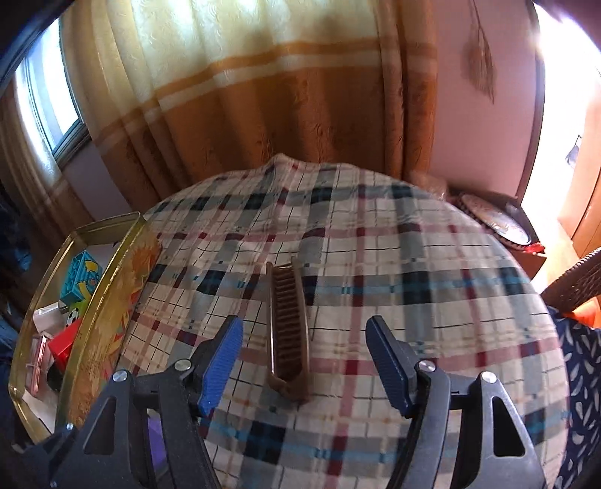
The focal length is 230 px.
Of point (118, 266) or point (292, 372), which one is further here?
point (118, 266)

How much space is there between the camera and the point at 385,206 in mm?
198

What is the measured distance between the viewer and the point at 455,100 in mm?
415

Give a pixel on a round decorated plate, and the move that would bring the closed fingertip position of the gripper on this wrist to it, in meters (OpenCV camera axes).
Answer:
(496, 220), offset (0.518, -0.140, 0.324)

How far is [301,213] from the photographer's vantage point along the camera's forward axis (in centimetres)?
21.8

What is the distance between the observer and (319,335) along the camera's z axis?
0.462 ft

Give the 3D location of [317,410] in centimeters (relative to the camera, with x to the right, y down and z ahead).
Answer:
(0.8, 8.4, 10.9)

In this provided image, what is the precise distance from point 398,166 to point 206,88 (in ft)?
1.585

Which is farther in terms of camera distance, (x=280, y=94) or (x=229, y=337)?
(x=280, y=94)

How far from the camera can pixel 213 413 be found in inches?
4.50

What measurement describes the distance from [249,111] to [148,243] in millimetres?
390

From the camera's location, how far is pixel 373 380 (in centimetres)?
11.4

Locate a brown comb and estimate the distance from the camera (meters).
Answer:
(287, 327), 0.135 meters

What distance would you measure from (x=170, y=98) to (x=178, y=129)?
87 mm

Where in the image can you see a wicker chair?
(575,286)

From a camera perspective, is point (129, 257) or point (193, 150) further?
point (193, 150)

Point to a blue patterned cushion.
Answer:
(582, 376)

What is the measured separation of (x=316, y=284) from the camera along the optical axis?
0.548ft

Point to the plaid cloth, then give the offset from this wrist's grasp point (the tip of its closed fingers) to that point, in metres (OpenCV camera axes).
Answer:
(413, 263), offset (0.079, -0.033, 0.025)

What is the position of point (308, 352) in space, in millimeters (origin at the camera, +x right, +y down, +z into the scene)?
(3, 55, 128)

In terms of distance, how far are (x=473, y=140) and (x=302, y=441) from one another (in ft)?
2.600

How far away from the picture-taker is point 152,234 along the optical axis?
22.1 cm
